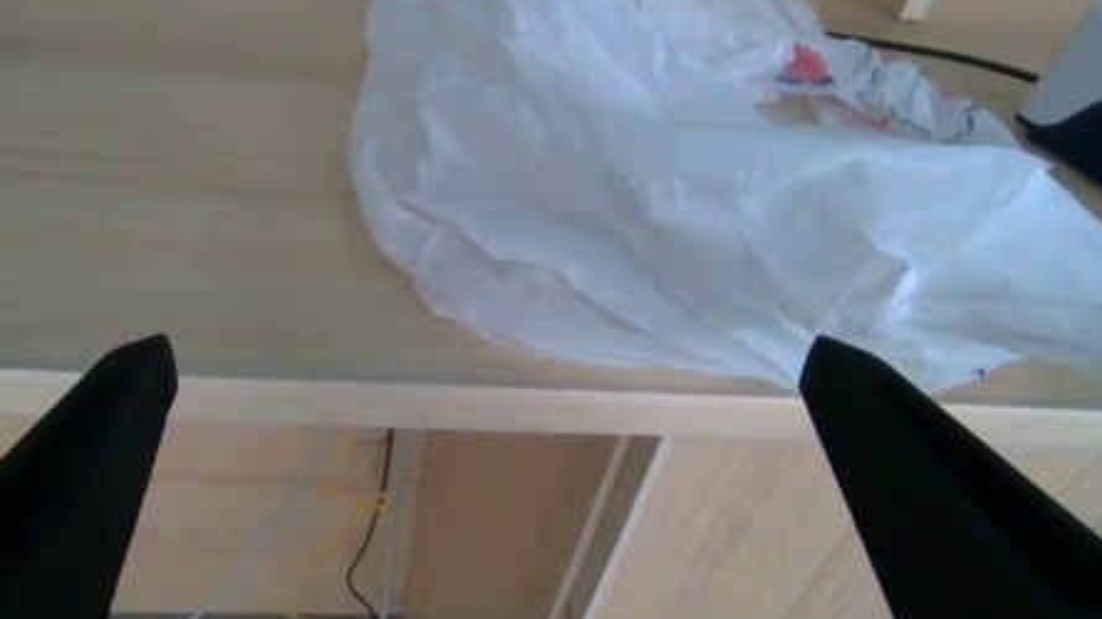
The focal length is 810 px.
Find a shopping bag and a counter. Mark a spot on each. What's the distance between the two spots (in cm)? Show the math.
Shopping bag: at (684, 157), depth ≈ 21.4 cm
Counter: at (90, 206), depth ≈ 32.7 cm
Difference across the image ≈ 20.8 cm
Depth difference = 32.7 - 21.4 = 11.3 cm
Distance = √(difference across the image² + depth difference²) = √(20.8² + 11.3²) = 23.7 cm
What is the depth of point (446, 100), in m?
0.288
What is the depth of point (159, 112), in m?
0.382
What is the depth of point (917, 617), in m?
0.101
